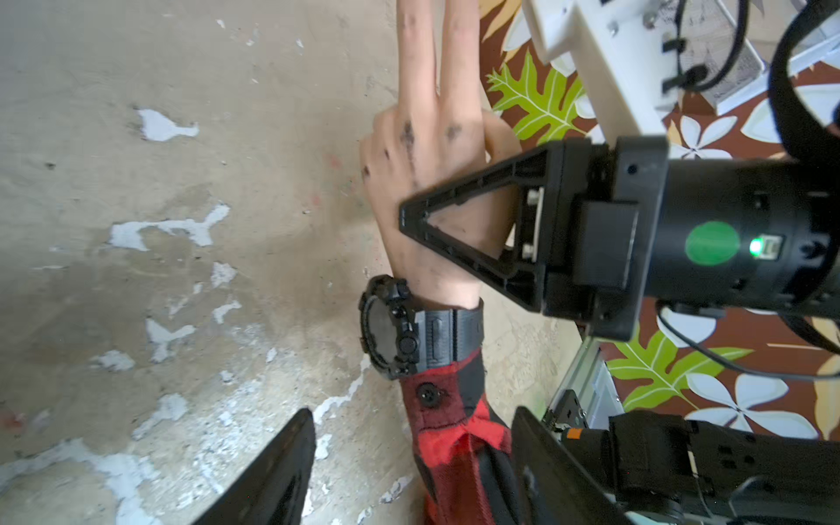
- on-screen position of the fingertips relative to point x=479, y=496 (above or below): above
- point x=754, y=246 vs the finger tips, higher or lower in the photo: higher
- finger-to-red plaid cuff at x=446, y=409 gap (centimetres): 8.4
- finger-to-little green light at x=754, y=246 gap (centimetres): 12.8
